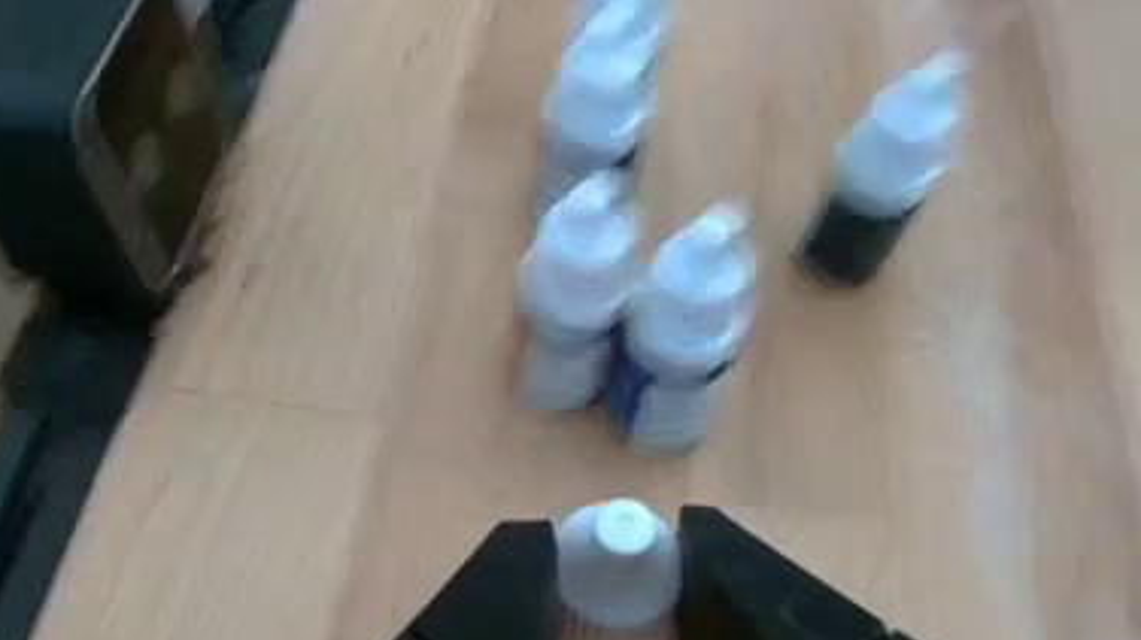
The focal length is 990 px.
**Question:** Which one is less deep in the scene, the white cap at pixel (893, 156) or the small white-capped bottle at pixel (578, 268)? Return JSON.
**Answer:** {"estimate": "small white-capped bottle"}

